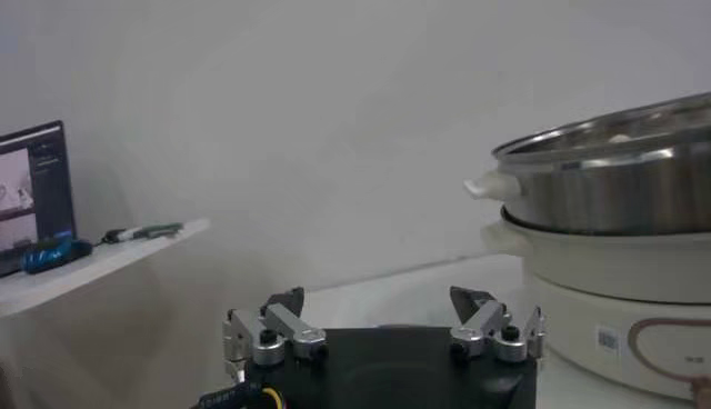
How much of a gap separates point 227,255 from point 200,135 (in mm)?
260

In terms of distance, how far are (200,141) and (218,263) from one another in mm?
266

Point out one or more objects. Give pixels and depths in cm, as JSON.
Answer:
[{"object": "pot", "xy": [622, 229], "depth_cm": 27.5}]

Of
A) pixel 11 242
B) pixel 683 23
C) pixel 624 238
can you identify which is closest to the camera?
pixel 624 238

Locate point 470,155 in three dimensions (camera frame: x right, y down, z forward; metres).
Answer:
(0.216, -0.104, 0.690)

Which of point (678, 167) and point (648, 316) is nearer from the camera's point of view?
point (678, 167)

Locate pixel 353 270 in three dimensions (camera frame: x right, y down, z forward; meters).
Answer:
(-0.004, 0.126, 0.771)

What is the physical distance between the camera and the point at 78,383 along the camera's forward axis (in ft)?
3.040

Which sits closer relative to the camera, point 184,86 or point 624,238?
point 624,238

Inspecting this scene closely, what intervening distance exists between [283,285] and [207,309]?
0.198m

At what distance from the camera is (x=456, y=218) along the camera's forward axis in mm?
720

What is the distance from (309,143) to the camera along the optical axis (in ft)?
2.387

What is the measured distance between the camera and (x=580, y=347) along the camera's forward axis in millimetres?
329

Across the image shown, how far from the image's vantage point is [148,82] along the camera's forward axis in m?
0.747

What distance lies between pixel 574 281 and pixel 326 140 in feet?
1.687

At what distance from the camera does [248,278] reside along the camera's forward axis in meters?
0.807

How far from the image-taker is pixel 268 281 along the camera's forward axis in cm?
80.2

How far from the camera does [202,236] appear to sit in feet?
2.628
